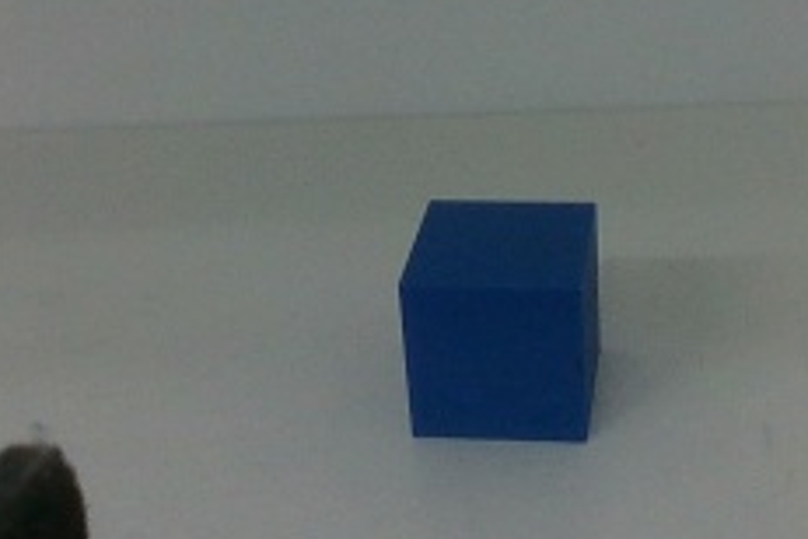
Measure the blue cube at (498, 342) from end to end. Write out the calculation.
Actual size ≈ 6.6 cm
Endpoints: (498, 204), (498, 435)
Size in the image = 435 - 204 = 231 px
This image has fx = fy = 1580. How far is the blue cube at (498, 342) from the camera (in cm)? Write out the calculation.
Depth = focal length · actual size / size in the image = 1580 · 6.6 / 231 = 45.1 cm
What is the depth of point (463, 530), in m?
0.413
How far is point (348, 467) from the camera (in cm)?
44.1
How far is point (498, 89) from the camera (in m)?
0.656
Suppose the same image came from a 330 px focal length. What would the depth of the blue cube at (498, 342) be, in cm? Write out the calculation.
Depth = focal length · actual size / size in the image = 330 · 6.6 / 231 = 9.4 cm
